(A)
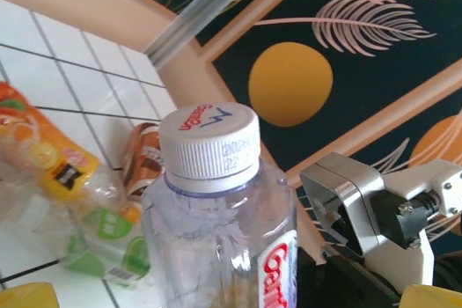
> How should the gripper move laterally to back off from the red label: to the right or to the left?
left
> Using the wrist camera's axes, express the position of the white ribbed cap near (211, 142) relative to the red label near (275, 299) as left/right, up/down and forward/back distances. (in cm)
left by 2.2, up by 5.3 and back by 2.3
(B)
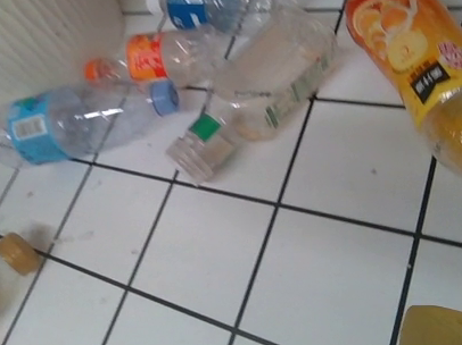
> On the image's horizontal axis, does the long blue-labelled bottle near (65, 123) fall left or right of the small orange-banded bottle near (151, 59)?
left
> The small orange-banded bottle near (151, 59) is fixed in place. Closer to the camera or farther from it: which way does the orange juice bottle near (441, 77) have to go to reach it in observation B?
farther
